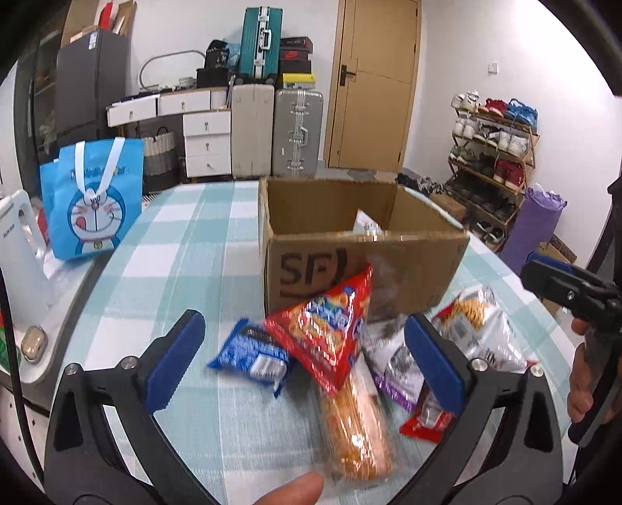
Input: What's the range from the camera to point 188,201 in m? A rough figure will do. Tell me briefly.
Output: 0.6 m from the camera.
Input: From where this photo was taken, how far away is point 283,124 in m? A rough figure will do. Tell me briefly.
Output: It's 2.1 m away.
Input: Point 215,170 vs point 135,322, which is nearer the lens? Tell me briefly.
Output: The closer one is point 135,322.
